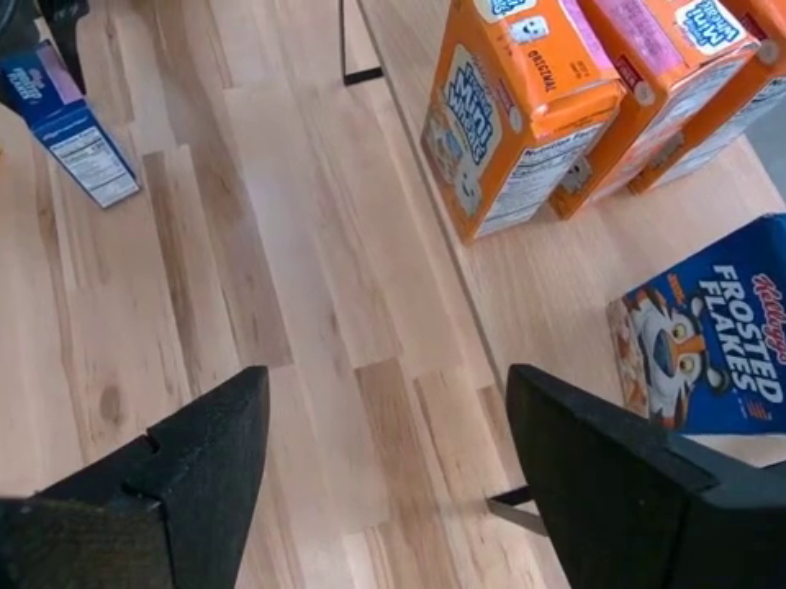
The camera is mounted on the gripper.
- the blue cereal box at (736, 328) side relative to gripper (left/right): Right
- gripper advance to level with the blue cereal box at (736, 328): 3 in
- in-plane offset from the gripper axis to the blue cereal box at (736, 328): Right 5 in, down 1 in
